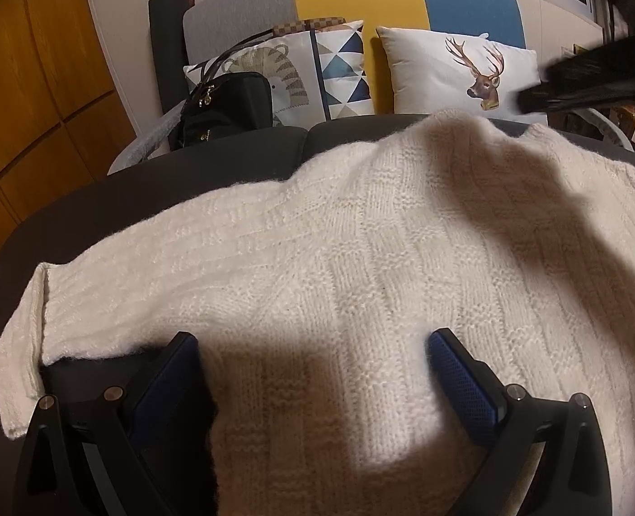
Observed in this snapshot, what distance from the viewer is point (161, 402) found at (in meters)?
0.074

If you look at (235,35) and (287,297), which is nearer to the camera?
(287,297)

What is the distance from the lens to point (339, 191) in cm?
17.7

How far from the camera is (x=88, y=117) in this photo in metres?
0.771

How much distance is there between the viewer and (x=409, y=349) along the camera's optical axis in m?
0.107

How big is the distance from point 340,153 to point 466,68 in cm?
63.7

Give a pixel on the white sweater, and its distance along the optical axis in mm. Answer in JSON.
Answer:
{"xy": [360, 270], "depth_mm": 136}

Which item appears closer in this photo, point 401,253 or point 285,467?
point 285,467

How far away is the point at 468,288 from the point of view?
0.121 metres

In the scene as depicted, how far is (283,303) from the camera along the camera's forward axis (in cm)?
13.0

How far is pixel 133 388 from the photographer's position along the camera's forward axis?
6.7 centimetres

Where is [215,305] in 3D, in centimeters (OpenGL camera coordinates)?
(-5.2, -2.4, -13.4)

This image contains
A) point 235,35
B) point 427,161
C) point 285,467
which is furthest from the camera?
point 235,35

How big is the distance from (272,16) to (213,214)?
0.779m

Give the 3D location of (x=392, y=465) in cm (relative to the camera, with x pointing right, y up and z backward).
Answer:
(2.8, -7.5, -7.8)

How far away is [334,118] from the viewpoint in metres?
0.640

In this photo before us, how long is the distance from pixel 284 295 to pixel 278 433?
0.065 m

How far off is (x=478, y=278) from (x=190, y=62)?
980mm
